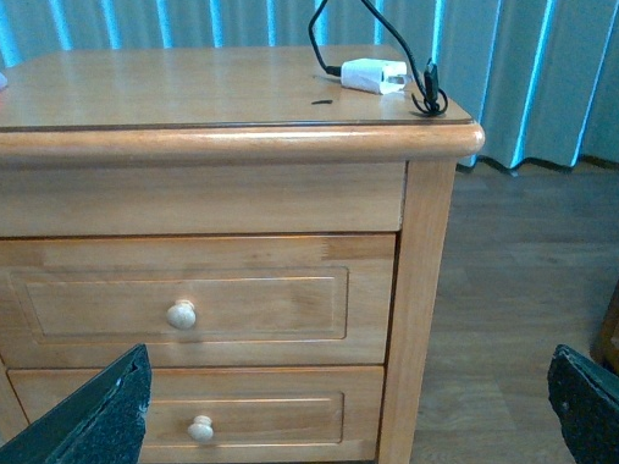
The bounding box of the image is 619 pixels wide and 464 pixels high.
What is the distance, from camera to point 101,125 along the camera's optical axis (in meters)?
0.35

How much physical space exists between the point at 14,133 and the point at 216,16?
1.10 meters

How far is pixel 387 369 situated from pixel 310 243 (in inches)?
6.45

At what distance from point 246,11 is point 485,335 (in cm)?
101.8

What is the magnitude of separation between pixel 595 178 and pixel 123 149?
1.61 meters

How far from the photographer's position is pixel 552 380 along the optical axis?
10.0 cm

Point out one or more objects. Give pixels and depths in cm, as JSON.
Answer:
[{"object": "drawer", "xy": [180, 302], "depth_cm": 43.2}]

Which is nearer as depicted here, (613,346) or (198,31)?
(613,346)

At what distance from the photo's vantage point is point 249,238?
1.321ft

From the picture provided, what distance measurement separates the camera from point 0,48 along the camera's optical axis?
50.56 inches

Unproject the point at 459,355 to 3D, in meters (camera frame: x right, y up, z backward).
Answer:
(0.263, -0.218, -0.849)

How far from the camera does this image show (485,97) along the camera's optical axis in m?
1.52

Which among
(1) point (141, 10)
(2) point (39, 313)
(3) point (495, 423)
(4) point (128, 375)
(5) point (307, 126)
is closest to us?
(4) point (128, 375)

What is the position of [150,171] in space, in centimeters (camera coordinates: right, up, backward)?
(-12.1, 4.6, -36.8)

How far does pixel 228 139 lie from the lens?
1.151ft

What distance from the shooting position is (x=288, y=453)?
54.1cm

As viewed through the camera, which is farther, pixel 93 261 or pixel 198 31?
pixel 198 31

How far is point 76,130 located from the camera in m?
0.35
